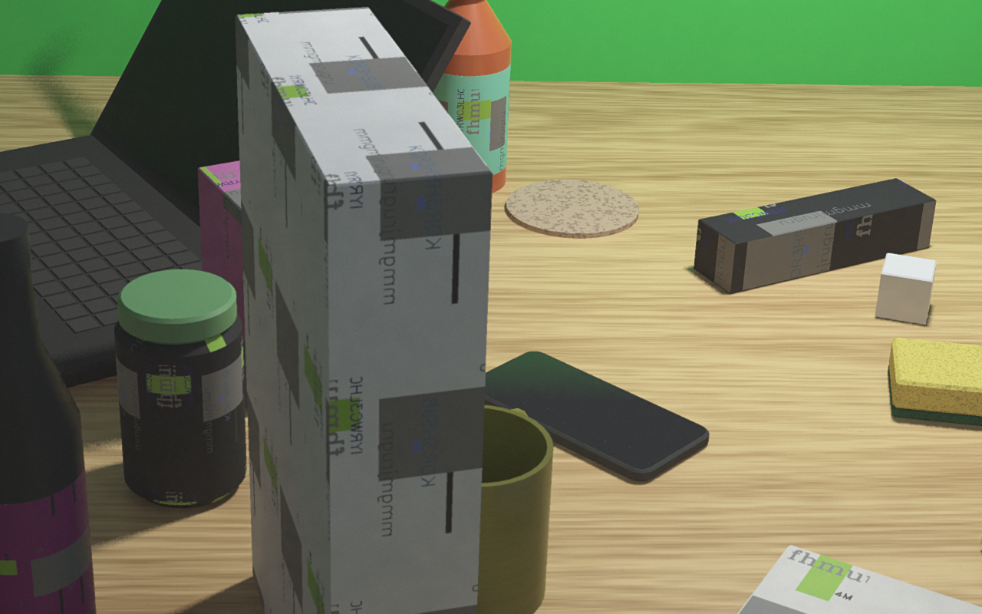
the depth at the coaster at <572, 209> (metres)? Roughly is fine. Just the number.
1.4
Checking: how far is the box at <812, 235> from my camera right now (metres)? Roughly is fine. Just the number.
1.3
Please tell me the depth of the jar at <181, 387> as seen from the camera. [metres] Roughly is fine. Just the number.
0.9
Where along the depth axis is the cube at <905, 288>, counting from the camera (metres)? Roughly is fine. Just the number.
1.2
